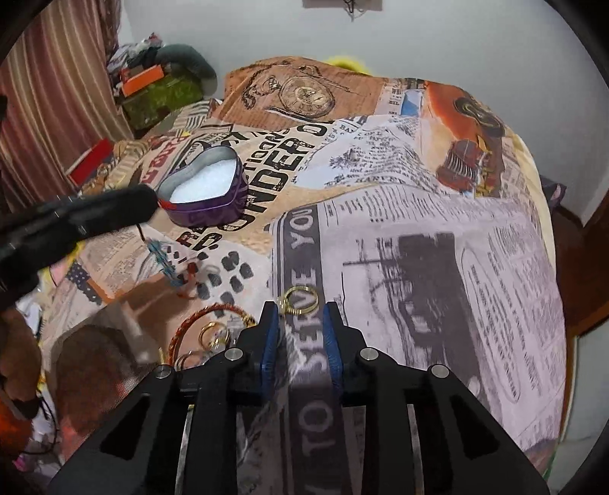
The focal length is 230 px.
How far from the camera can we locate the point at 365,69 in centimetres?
96.2

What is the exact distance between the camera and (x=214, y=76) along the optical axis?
125.1 cm

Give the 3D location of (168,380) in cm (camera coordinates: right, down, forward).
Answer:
(-4.2, 4.2, 6.1)

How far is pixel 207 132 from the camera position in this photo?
0.457 meters

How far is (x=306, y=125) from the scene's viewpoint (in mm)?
302

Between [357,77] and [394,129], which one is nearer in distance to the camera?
[394,129]

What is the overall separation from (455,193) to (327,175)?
0.473 feet

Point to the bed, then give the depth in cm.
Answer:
(457, 248), 16.0 cm

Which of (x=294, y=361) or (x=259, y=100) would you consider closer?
(x=294, y=361)

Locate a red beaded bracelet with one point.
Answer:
(192, 269)

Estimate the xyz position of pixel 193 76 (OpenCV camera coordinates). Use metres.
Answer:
(-0.731, -1.243, 1.202)

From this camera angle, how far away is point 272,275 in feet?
0.478

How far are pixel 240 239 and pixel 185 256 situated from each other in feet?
0.262

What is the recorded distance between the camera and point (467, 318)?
130 millimetres

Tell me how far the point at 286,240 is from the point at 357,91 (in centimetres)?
55.9

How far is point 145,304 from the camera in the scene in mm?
133

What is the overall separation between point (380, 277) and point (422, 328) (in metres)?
0.044

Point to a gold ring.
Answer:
[299, 301]

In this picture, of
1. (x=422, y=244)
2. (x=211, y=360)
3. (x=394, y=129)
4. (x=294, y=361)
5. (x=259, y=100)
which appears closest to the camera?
(x=211, y=360)

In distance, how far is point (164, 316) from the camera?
5.06 inches
